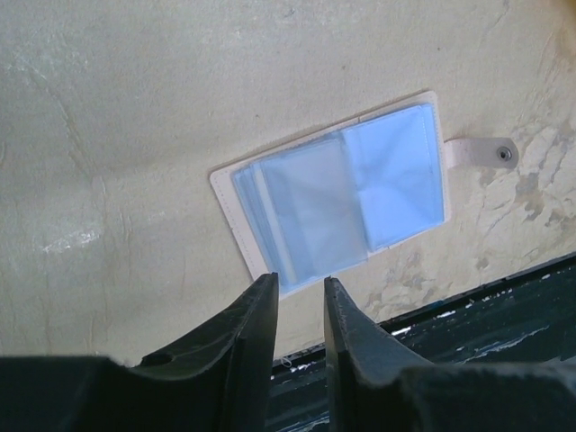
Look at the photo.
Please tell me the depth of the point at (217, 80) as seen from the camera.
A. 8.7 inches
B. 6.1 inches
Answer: A
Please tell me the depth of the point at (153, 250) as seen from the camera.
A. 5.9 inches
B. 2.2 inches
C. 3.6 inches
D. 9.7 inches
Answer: D
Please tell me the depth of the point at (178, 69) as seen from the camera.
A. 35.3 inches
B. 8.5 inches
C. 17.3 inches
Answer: B
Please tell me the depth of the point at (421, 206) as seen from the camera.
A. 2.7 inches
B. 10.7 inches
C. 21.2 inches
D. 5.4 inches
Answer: B
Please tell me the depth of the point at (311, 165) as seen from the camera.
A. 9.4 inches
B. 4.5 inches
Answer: A
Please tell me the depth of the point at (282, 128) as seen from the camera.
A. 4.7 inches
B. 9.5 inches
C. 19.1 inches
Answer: B
